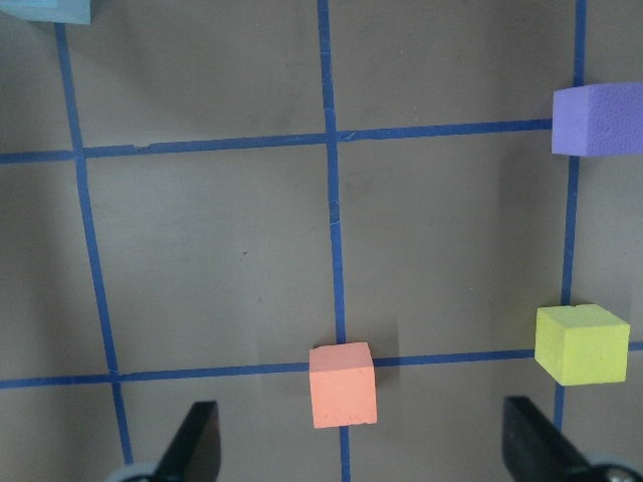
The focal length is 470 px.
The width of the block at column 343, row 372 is 5.9 cm.
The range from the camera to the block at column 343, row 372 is 43.1 cm.
